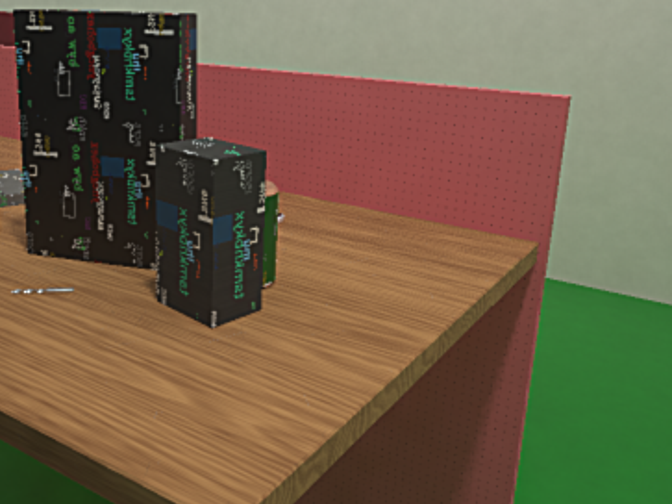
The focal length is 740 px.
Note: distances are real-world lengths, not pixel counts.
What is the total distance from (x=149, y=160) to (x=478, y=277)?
399 millimetres

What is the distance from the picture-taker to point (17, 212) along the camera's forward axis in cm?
101.0

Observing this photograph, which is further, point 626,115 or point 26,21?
point 626,115

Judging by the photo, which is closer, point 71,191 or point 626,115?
point 71,191

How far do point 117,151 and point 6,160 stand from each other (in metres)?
0.638

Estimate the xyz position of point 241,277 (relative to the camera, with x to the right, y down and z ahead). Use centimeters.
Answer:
(-9.2, 2.4, 71.4)

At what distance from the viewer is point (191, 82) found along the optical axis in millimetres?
792

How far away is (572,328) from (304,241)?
1.743 meters

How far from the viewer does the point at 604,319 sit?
2591 mm

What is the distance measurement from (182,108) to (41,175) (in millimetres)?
192

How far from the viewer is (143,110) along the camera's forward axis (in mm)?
774

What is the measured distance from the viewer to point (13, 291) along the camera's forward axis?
740mm

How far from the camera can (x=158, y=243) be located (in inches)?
28.65

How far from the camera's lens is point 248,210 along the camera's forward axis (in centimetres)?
69.8

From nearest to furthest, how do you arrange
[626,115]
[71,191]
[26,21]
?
[26,21] → [71,191] → [626,115]

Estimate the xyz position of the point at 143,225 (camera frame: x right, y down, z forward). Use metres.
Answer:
(-0.218, -0.030, 0.817)

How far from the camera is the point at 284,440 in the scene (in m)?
0.540
